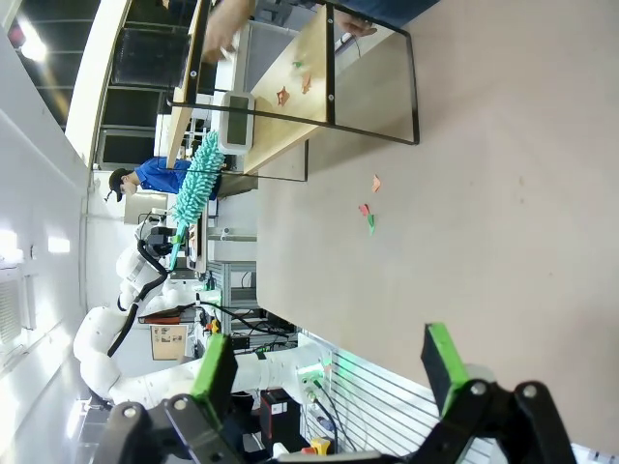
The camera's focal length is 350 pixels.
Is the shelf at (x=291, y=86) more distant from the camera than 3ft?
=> nope
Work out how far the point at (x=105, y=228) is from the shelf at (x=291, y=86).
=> around 17.6ft
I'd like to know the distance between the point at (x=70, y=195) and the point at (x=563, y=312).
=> around 17.1ft
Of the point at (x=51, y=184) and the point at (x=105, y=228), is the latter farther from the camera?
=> yep
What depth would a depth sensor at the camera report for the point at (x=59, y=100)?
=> around 12.5ft
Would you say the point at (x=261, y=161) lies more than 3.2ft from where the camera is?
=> nope
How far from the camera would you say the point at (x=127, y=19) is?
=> around 13.4ft
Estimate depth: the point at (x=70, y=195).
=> around 13.1ft
